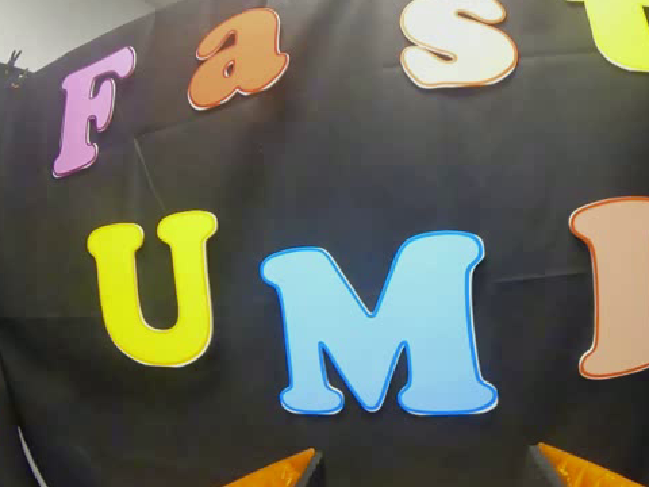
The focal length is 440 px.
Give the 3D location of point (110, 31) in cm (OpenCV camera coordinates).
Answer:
(-56.8, -59.0, 85.9)

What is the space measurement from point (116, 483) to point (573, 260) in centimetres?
103.4

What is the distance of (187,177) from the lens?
73.5 centimetres

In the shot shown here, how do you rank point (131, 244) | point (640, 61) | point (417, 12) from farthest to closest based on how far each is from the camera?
point (131, 244) → point (417, 12) → point (640, 61)

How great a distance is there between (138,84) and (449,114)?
2.073ft

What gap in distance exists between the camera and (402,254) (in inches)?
23.73

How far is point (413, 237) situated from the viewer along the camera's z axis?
1.971 ft

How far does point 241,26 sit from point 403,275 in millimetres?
628

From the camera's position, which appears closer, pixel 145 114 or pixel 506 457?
pixel 506 457

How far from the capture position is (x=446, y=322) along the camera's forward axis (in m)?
0.573

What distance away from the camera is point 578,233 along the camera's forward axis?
0.524 meters

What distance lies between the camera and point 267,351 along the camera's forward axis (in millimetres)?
669

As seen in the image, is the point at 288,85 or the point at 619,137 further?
the point at 288,85

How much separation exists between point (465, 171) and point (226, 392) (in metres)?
0.560

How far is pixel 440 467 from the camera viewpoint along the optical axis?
1.873 ft

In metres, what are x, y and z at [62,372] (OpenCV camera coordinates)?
(-0.596, 0.296, 0.787)

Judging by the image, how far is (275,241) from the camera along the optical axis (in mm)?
674

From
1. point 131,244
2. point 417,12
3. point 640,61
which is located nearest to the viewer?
point 640,61

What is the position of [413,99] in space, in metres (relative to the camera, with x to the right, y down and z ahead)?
(0.128, -0.255, 0.628)

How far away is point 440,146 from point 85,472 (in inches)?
42.66

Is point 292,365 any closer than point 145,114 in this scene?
Yes

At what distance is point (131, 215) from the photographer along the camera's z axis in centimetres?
75.9

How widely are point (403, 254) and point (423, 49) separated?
1.269 ft
